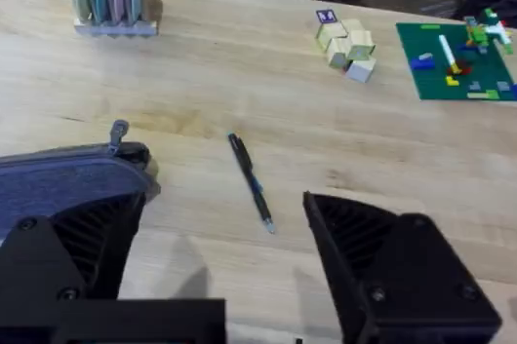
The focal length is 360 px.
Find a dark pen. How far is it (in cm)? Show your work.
Location: (246, 164)
Opposite edges: (232, 133), (274, 232)
Span in the image = √((274 - 232)² + (232 - 133)²) = 108 px
Physical span ≈ 14.4 cm
Distance = focal length × physical span / span in the image = 360 × 14.4 / 108 = 48.0 cm
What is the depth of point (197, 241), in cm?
42.9
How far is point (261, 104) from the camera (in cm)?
52.4
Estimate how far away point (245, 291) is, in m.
0.406
